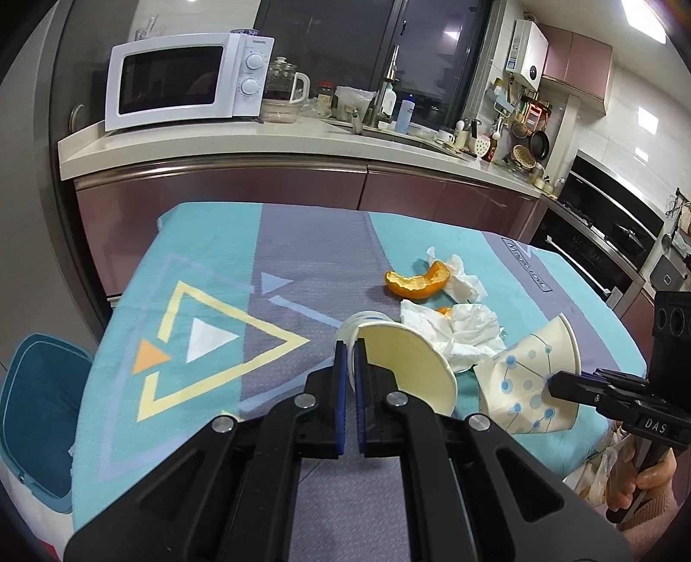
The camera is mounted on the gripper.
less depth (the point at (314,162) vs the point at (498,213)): point at (314,162)
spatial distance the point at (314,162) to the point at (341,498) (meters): 0.61
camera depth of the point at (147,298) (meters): 0.20
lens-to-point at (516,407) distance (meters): 0.14
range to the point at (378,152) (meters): 0.63
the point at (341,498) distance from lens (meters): 0.12
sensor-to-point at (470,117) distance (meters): 1.42
